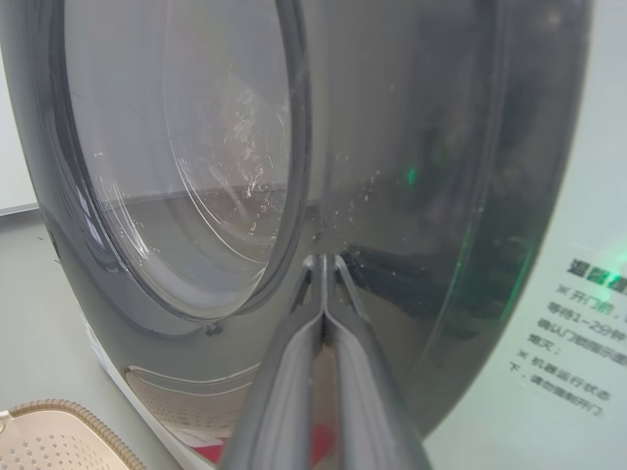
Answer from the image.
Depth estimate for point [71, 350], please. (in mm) about 576 mm
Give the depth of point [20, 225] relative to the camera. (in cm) about 100.6 cm
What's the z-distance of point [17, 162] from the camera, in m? about 0.845 m
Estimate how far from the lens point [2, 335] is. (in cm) about 59.1 cm
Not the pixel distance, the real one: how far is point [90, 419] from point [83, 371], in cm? about 28.6 cm
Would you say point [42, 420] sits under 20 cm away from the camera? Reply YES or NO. NO
